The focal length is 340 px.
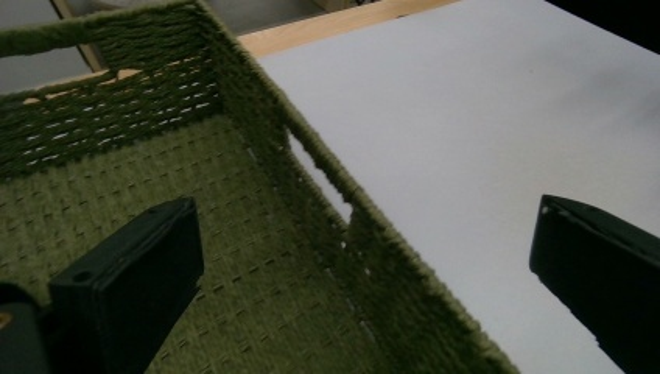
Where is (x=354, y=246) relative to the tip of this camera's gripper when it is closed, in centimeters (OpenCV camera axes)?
(0.4, 2.7, 8.0)

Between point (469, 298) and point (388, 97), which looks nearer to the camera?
point (469, 298)

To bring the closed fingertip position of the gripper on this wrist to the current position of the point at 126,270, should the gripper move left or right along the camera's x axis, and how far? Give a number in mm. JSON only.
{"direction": "left", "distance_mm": 45}

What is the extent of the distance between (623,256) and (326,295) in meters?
0.201

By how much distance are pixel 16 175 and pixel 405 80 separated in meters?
0.411

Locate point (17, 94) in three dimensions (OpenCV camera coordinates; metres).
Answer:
(-0.239, -0.071, 0.256)

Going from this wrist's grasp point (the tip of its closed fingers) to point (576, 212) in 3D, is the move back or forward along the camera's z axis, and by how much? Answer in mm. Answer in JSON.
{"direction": "back", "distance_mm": 39}

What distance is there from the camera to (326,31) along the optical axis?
518 millimetres

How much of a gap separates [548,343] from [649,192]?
22.0cm

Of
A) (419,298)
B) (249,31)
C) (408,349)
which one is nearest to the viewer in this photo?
(419,298)

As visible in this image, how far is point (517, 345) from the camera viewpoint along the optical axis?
23.7 centimetres

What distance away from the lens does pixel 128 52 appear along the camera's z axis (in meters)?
0.277

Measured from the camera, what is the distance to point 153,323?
0.221 ft

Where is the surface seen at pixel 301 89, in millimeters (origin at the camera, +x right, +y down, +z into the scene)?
(-35, -116, 402)

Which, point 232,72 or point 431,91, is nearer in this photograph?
point 232,72

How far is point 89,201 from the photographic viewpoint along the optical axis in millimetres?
279

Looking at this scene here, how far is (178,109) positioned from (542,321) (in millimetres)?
364

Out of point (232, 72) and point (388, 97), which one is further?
point (388, 97)

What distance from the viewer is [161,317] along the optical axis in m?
0.070

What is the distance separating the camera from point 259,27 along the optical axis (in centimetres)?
168.6

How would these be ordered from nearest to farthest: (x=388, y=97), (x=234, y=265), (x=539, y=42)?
1. (x=234, y=265)
2. (x=388, y=97)
3. (x=539, y=42)

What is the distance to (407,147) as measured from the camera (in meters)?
0.353

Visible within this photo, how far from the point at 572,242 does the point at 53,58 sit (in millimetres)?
1552

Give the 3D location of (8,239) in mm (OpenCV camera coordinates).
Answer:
(-243, 39, 254)

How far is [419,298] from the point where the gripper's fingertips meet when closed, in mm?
63

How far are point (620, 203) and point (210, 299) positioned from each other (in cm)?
38.2

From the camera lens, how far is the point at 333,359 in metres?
0.219
